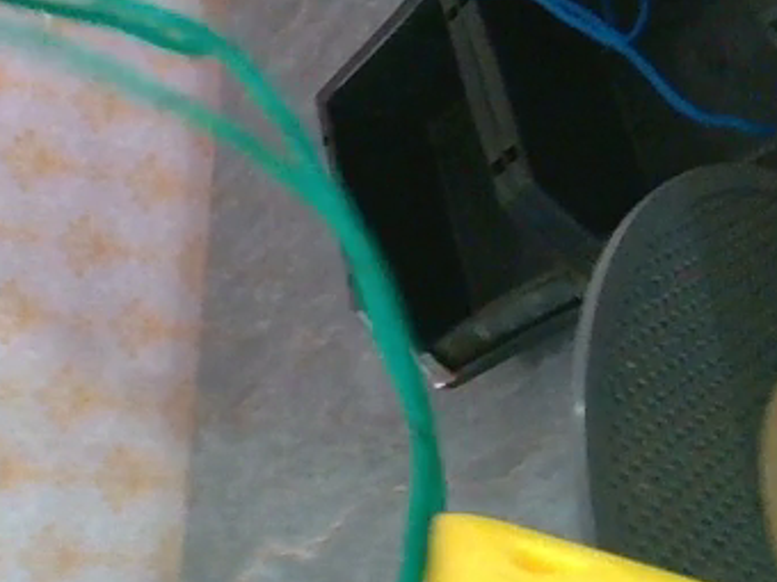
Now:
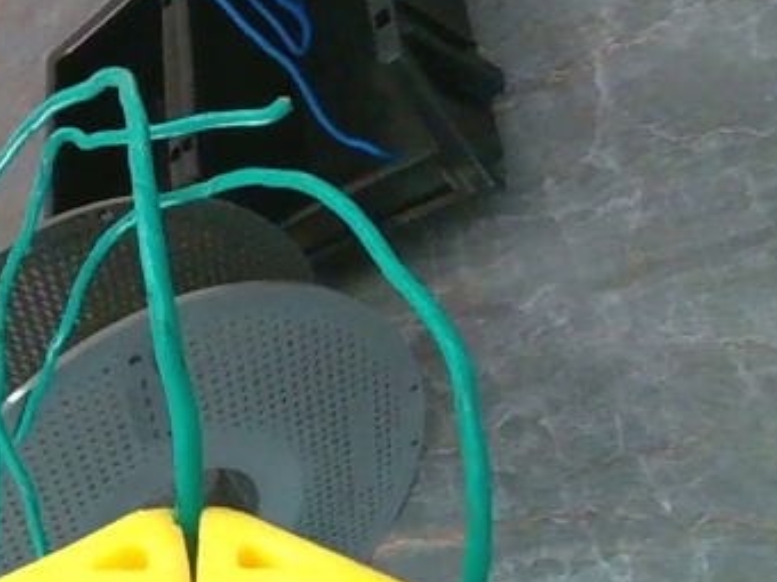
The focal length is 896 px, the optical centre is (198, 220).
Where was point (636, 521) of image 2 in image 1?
out of view
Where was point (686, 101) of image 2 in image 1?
out of view
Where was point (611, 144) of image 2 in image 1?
out of view
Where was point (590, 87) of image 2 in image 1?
out of view
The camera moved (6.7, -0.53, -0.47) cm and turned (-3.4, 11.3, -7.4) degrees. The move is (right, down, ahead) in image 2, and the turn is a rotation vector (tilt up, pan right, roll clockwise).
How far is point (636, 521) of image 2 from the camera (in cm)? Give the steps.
Same point in image 1: out of view, so can't triangulate
Depth by eye: about 29.2 cm
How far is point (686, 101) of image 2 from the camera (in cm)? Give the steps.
Same point in image 1: out of view, so can't triangulate
Depth by eye: about 31.2 cm
